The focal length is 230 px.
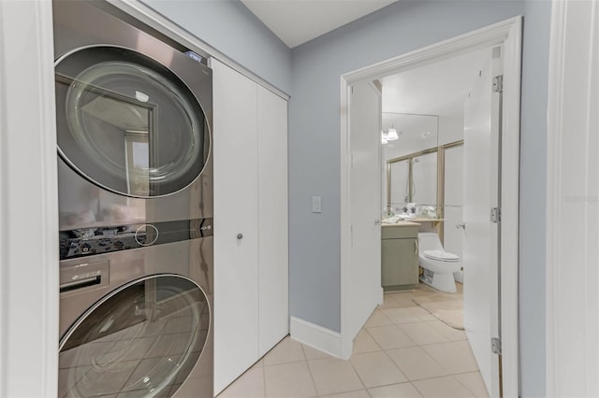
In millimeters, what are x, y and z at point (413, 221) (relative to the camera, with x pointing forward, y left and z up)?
(3365, -1699, -343)

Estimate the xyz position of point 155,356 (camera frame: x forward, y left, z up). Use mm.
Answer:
(964, 615, -675)

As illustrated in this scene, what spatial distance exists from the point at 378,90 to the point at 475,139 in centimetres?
117

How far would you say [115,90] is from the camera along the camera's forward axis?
2.74ft

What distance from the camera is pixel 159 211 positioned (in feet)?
3.20

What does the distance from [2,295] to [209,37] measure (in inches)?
51.5

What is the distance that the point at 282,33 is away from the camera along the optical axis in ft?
5.45

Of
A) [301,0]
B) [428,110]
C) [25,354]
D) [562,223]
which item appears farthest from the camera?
[428,110]

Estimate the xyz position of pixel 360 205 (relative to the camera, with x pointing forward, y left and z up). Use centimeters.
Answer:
(198, -54, -5)

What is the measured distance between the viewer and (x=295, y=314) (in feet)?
6.14

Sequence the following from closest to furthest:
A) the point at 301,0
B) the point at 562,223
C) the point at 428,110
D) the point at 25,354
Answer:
1. the point at 25,354
2. the point at 562,223
3. the point at 301,0
4. the point at 428,110

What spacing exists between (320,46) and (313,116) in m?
0.52

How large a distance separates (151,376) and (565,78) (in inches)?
72.2

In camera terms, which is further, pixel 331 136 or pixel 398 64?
pixel 331 136

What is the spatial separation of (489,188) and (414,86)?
175 centimetres

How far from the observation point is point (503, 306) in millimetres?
1141

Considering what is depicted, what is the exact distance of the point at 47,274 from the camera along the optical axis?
2.03 feet

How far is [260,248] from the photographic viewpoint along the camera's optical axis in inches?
63.1

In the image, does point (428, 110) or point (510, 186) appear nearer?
point (510, 186)

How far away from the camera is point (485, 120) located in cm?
142

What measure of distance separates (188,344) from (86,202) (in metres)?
0.78

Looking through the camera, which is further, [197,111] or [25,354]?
[197,111]

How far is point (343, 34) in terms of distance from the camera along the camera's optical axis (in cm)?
160
